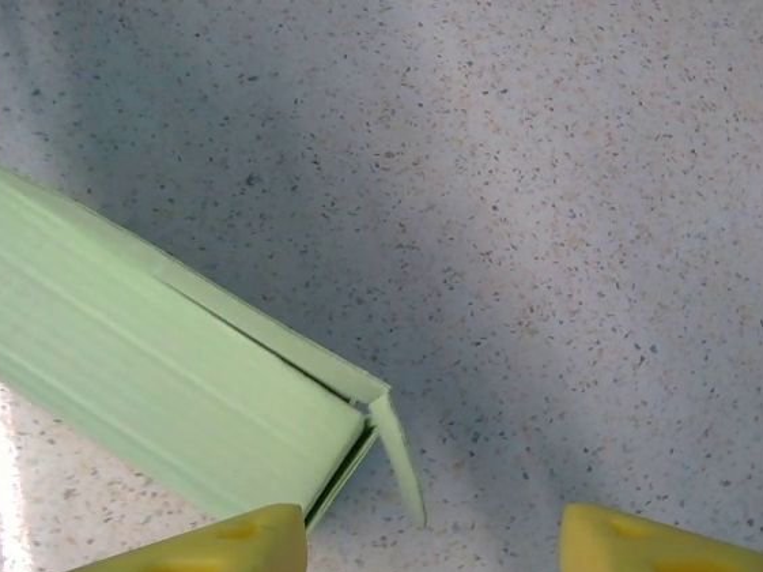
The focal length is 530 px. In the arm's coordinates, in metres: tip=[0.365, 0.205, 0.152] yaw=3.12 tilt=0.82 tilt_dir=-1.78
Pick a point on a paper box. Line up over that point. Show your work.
Paper box: at (227, 407)
Going straight down, the gripper lands at: (369, 526)
Offset right in the picture ~ -0.044 m
Offset up in the picture ~ 0.028 m
Picture right, in the arm's axes = (cos(yaw), sin(yaw)) = (cos(3.12), sin(3.12)) = (-1.000, 0.022)
Picture up, in the arm's axes = (-sin(yaw), cos(yaw)) = (-0.022, -1.000)
Move = offset right * picture right + offset up * picture up = -0.044 * (-1.000, 0.022) + 0.028 * (-0.022, -1.000) = (0.043, -0.029) m
Goal = tip + move = (0.365, 0.205) + (0.043, -0.029) = (0.408, 0.176) m
Distance to move = sqrt(0.043**2 + (-0.029)**2) = 0.052 m
Already lined up (within 0.02 m)? 0.052 >= 0.02, so no
